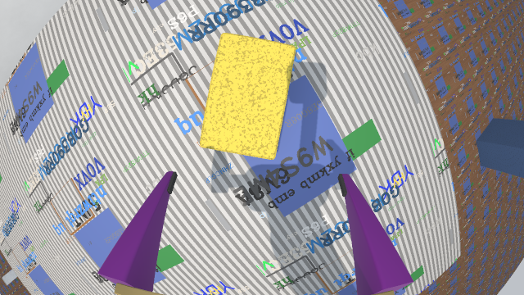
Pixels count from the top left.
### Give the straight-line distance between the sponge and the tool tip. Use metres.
0.093 m

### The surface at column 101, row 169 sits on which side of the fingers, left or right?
left

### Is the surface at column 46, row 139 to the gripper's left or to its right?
left

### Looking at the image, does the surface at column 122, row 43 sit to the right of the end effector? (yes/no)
no

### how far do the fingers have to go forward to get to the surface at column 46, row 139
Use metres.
0.073 m

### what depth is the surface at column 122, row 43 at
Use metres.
0.209 m

